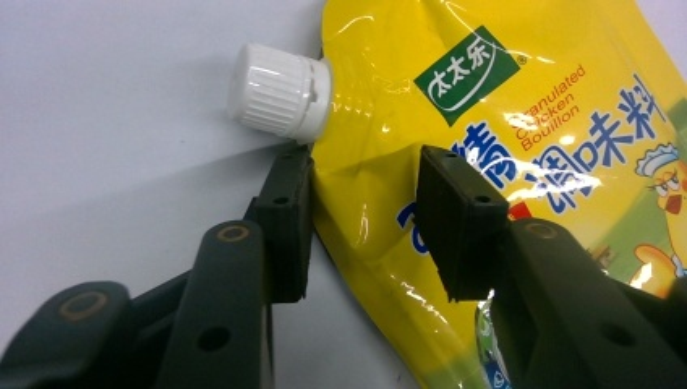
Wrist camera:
Prompt: If the aim is to nudge the cap at (x=279, y=88) so it ends up further from the yellow pouch, should the gripper contact the cap at (x=279, y=88) on its left or right side from the camera's perspective?
Response: Right.

Prompt: A vertical line sweeps across the photo from right to left. Which does it reach last, the cap at (x=279, y=88) or the yellow pouch?
Response: The cap.

